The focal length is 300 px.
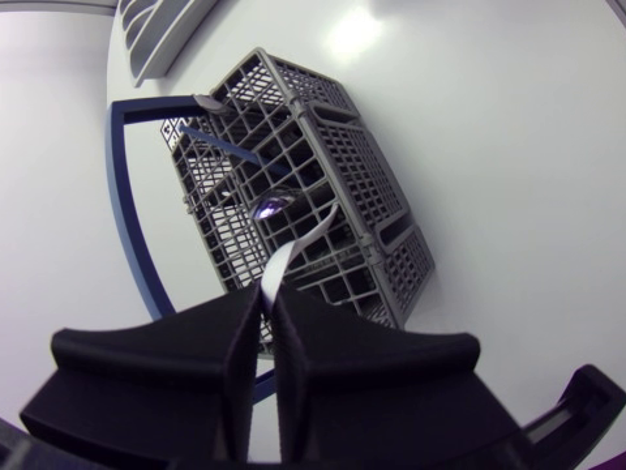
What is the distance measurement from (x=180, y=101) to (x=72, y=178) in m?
0.589

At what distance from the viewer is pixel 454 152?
0.766ft

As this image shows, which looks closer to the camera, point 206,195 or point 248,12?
point 206,195

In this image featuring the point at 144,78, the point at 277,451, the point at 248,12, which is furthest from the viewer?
the point at 277,451

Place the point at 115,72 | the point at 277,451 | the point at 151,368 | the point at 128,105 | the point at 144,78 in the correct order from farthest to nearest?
the point at 115,72 → the point at 277,451 → the point at 144,78 → the point at 128,105 → the point at 151,368

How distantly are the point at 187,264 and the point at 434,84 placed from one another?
48.2 centimetres

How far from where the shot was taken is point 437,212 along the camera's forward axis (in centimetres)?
25.6

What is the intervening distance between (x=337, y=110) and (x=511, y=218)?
0.589ft

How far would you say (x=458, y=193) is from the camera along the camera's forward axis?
24.1cm

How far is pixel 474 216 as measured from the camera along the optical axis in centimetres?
23.7

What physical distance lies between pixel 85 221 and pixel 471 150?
2.386 feet

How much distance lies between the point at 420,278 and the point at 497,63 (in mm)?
198

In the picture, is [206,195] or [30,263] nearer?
[206,195]

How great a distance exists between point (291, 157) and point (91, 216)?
61.3cm

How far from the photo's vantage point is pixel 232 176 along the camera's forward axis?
0.712 ft

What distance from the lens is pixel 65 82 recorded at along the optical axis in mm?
567

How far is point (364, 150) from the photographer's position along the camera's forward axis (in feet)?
0.783

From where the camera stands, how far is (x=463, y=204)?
240mm

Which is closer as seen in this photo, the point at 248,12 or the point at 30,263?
the point at 248,12

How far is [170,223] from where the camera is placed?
20.16 inches

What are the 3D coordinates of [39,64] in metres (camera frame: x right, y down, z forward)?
(-0.824, -0.524, 0.496)

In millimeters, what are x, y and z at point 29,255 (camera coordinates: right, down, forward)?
(-576, 58, 399)

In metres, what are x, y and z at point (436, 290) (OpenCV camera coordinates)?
(0.122, 0.055, 0.271)
